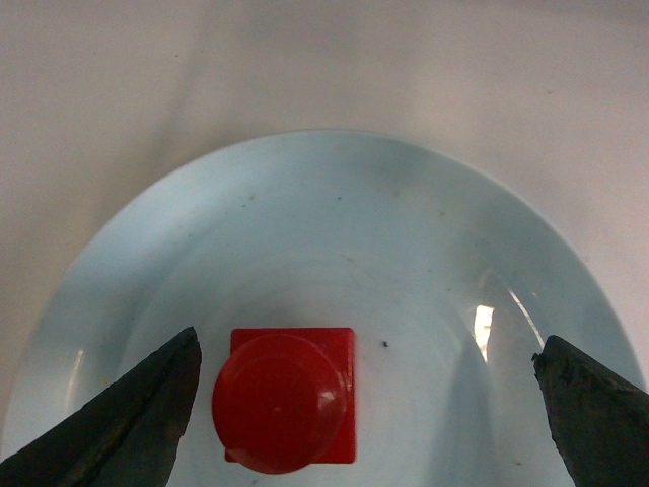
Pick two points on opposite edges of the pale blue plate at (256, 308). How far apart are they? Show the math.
True size ≈ 17.6 cm
Endpoints: (47, 308), (611, 308)
Size in pixels = 611 − 47 = 564 px
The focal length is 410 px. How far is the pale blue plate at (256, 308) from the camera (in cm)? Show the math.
Depth = focal length × true size / size in pixels = 410 × 17.6 / 564 = 12.8 cm
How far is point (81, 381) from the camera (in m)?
0.132
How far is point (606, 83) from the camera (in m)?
0.155
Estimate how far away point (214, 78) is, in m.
0.165
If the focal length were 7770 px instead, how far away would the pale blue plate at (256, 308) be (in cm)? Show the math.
Depth = focal length × true size / size in pixels = 7770 × 17.6 / 564 = 242.5 cm
